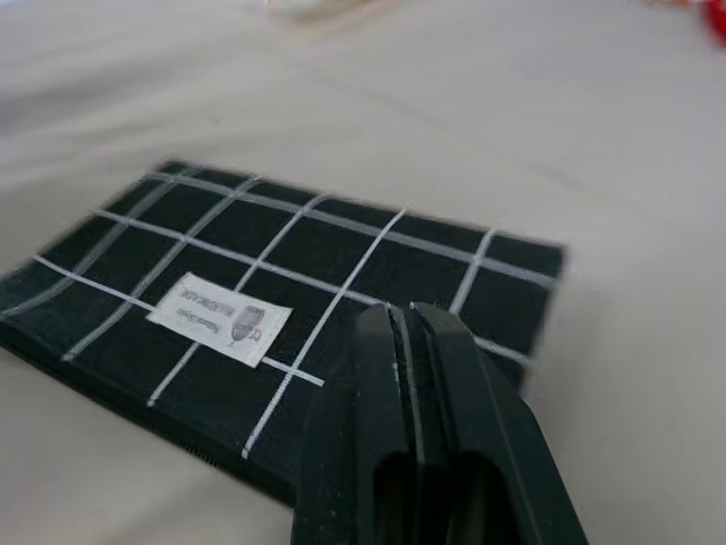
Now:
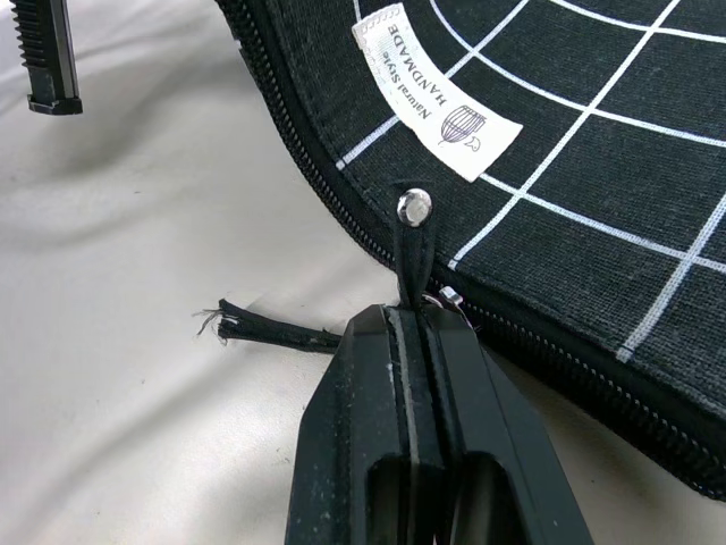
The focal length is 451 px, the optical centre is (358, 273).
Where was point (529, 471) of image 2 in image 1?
on the gripper
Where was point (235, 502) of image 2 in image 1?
out of view
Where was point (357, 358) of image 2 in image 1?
on the gripper
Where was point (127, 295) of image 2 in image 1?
out of view
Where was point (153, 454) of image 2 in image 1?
out of view
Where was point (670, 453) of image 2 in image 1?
on the gripper
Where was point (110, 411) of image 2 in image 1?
out of view
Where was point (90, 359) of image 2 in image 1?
out of view
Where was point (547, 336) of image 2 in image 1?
out of view
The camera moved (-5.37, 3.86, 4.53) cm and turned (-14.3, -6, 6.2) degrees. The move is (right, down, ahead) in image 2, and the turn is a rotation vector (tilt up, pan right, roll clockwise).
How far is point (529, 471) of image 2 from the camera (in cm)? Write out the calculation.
In image 1: it moves with the camera, so can't triangulate
Depth by eye: about 5.7 cm
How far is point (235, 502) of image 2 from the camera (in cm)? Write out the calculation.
In image 1: out of view, so can't triangulate
Depth by eye: about 9.8 cm
